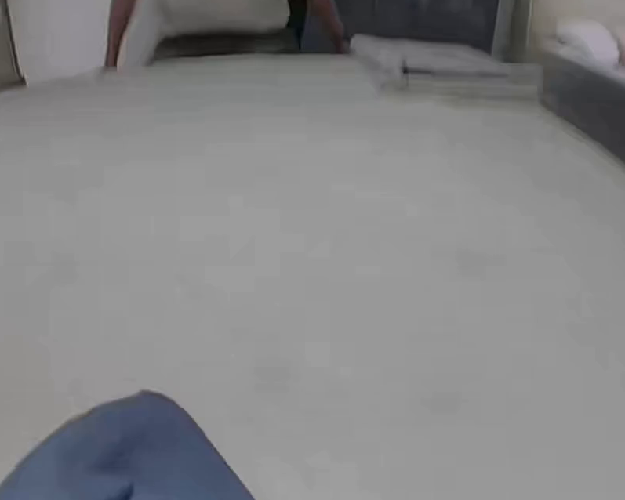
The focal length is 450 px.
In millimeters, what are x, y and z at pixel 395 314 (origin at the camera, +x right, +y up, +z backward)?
(48, -36, -251)

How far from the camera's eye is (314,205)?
1.171 ft

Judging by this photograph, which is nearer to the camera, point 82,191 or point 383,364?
point 383,364

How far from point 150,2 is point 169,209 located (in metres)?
0.917

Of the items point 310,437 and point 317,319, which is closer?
point 310,437

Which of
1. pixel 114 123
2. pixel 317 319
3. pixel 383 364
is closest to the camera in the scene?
pixel 383 364

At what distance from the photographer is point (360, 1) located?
2221 mm

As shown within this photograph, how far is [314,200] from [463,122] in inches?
12.63

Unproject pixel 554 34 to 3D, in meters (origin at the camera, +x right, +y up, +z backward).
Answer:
(1.327, 1.243, -2.097)

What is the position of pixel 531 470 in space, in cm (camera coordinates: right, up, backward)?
(9.9, -9.5, -16.6)

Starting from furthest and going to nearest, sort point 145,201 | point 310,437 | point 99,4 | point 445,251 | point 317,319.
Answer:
point 99,4, point 145,201, point 445,251, point 317,319, point 310,437

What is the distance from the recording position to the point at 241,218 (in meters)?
0.337

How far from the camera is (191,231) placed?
0.320m

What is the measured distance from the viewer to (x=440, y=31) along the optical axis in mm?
2351

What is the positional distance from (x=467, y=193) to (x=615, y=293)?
16.0cm

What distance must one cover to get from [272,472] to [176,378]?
71 mm

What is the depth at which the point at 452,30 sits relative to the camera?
235.1 cm

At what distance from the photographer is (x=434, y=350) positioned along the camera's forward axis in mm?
227

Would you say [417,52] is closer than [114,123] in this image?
No

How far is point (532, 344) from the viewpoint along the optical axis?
233 millimetres

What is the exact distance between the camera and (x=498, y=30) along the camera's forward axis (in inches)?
92.62

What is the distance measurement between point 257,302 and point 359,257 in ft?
0.261

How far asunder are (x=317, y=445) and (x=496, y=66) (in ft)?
2.514
